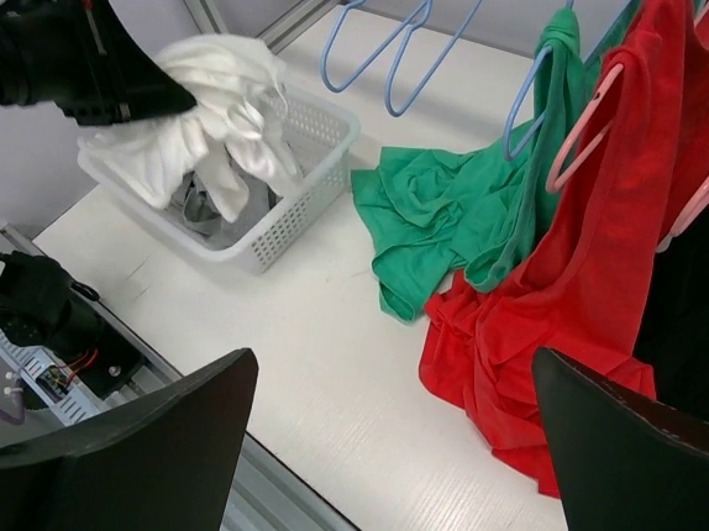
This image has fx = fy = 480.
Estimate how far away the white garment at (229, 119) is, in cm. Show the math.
Physical span: about 18.9 cm
Opposite edges: (151, 205), (282, 62)
Span in the image = sqrt((282 - 151)^2 + (205 - 62)^2) = 194 px
Depth = focal length * physical span / span in the image = 480 * 18.9 / 194 = 46.8 cm
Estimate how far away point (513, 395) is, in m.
0.453
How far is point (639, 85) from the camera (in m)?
0.231
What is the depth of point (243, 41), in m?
0.459
